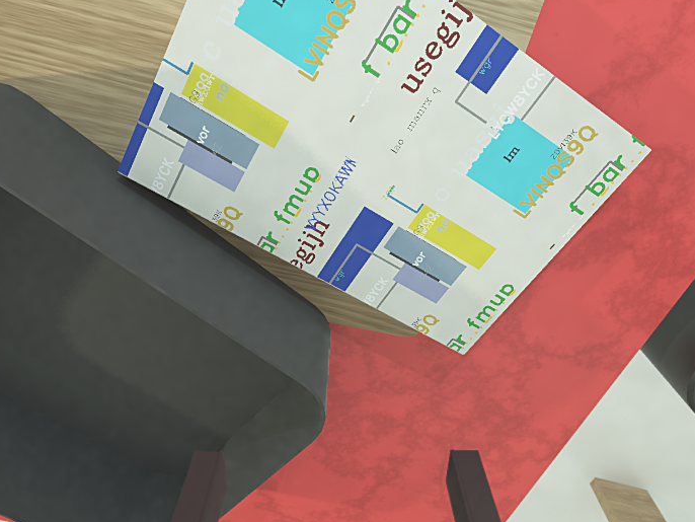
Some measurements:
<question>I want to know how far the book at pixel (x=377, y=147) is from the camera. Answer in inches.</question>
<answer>10.5 in</answer>
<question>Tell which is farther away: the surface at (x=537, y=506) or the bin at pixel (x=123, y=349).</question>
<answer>The surface at (x=537, y=506)</answer>
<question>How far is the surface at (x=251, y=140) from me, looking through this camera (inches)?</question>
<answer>10.4 in</answer>
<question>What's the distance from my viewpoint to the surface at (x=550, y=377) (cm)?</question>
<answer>37.6 cm</answer>
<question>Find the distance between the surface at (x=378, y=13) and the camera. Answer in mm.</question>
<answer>236 mm</answer>
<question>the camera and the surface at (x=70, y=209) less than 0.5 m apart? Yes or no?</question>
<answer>Yes</answer>
